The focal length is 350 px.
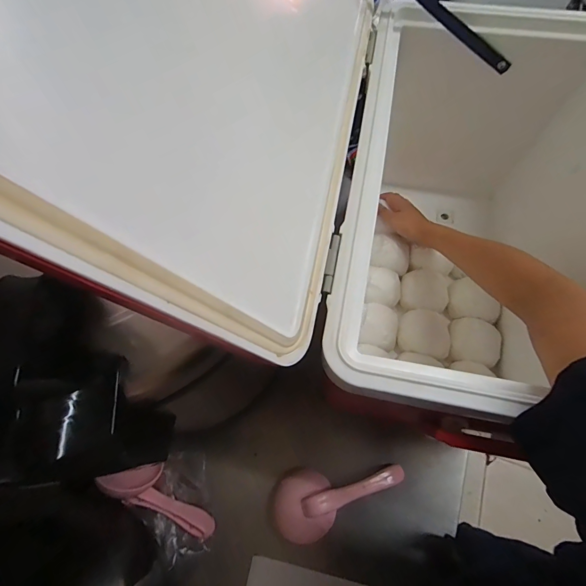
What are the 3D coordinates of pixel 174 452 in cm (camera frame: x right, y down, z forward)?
(-18.1, 24.3, 52.7)

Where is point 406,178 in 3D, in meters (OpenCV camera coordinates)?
(0.222, -0.224, 0.676)

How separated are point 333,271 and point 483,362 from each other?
1.221 feet

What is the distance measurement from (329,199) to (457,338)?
0.366 m

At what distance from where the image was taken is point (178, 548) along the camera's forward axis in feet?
1.673

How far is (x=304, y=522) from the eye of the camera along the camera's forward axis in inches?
18.65

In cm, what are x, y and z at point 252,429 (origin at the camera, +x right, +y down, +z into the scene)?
(-6.8, 23.2, 58.7)

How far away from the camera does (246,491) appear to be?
1.777 ft

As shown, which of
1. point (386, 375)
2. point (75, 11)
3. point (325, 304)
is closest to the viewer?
point (386, 375)

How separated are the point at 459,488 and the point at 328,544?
219 mm

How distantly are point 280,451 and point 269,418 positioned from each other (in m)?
0.056

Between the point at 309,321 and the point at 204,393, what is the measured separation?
0.359 metres

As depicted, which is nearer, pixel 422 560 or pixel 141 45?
pixel 141 45

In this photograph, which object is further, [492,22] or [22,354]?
[492,22]

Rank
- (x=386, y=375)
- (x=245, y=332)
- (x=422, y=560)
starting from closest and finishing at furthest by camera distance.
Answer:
(x=245, y=332)
(x=386, y=375)
(x=422, y=560)

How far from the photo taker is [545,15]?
43.7 centimetres

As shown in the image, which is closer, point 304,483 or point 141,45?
point 141,45

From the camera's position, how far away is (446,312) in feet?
1.936

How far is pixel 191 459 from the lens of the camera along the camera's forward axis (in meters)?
0.525

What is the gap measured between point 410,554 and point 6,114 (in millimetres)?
749

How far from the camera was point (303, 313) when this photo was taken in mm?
273

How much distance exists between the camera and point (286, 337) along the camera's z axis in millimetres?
252

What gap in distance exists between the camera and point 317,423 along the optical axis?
60.8 centimetres
